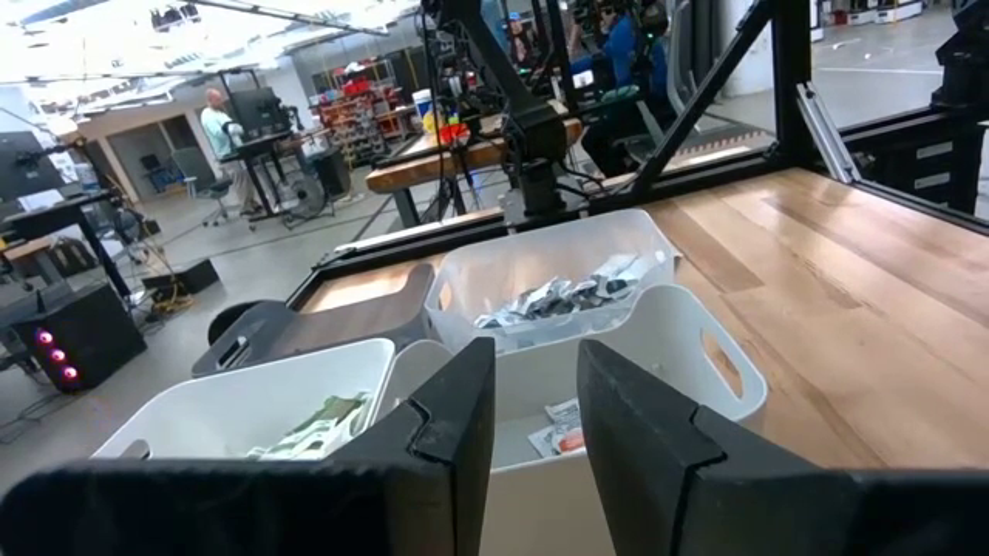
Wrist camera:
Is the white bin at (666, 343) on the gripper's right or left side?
Right

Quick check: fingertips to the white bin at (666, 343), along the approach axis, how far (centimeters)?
22.7 centimeters

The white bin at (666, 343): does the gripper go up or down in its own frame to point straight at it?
Down

